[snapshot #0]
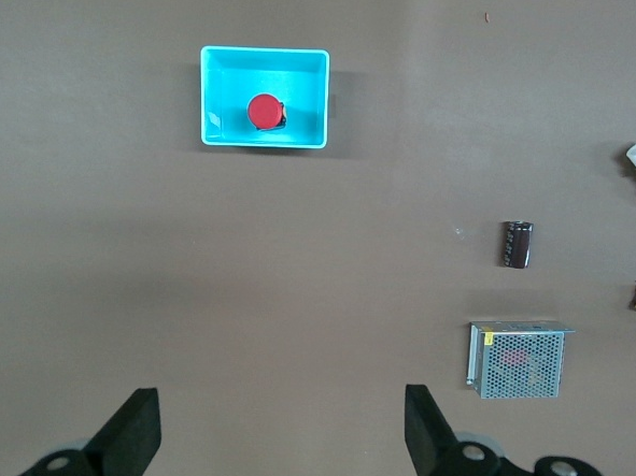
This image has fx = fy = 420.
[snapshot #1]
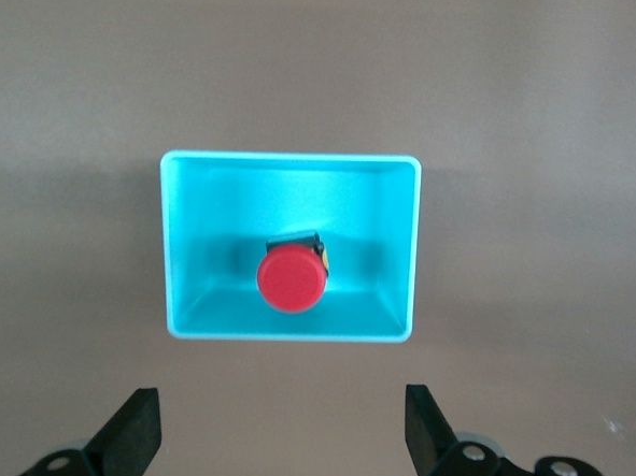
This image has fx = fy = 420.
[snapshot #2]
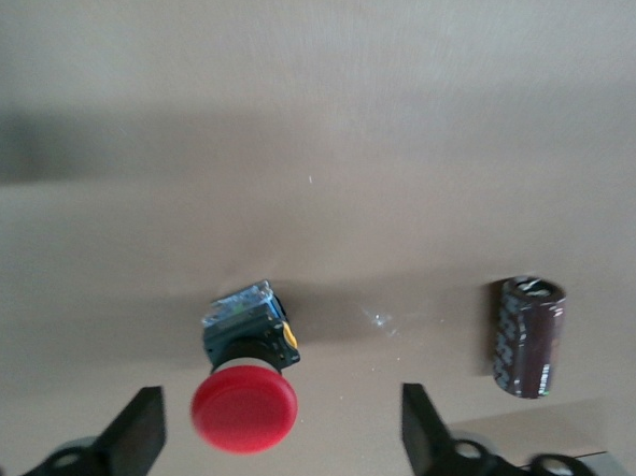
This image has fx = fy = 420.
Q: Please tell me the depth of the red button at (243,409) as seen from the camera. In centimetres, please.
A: 14.7
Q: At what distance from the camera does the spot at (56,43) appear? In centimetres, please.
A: 16.9
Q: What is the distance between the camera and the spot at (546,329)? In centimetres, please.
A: 21.2
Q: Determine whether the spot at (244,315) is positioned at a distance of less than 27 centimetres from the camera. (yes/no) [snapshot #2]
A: yes
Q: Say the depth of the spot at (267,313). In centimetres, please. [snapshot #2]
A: 18.9
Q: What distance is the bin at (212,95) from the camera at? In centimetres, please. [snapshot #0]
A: 49.5
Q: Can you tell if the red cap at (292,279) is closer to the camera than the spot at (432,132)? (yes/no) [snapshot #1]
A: yes
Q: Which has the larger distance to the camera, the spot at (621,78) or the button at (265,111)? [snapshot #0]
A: spot at (621,78)
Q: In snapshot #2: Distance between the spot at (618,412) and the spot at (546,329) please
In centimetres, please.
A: 12.6
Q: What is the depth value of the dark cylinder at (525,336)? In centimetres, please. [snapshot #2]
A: 21.7
